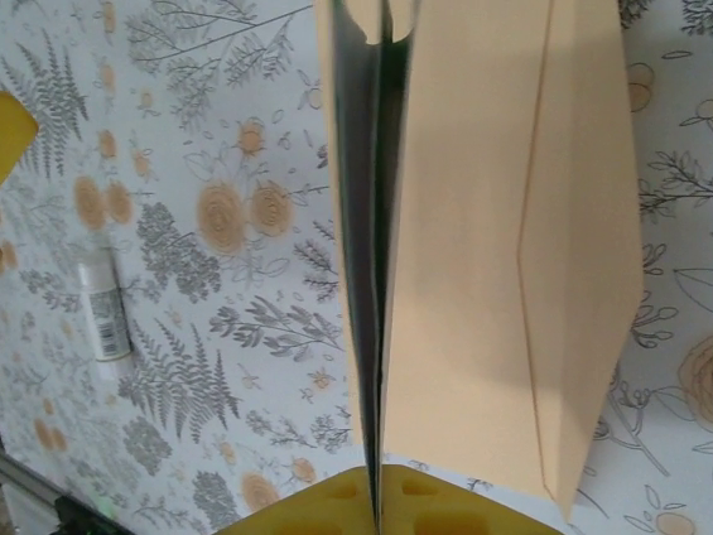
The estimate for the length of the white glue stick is 9.7 cm.
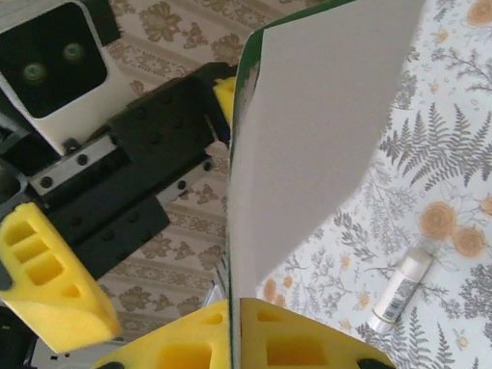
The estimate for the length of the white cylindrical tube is 9.9 cm.
